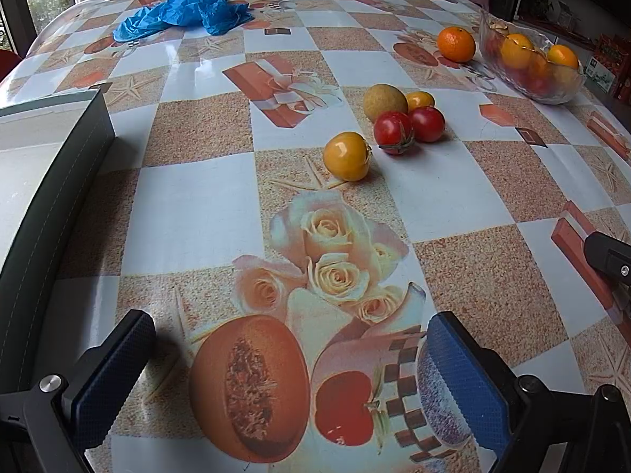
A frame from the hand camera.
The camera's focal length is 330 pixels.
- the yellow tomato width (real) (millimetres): 22
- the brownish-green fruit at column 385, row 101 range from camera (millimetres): 172
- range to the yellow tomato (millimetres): 145
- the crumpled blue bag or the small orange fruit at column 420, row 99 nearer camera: small orange fruit
